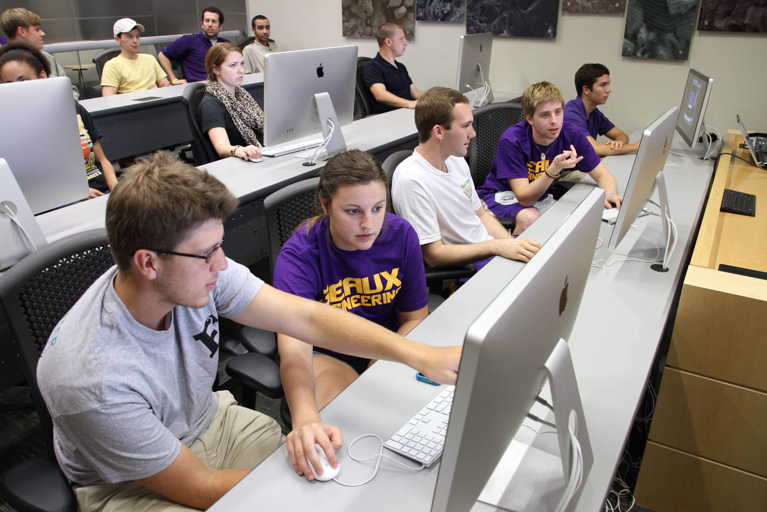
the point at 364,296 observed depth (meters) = 1.73
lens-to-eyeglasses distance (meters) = 1.21
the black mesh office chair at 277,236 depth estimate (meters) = 1.82
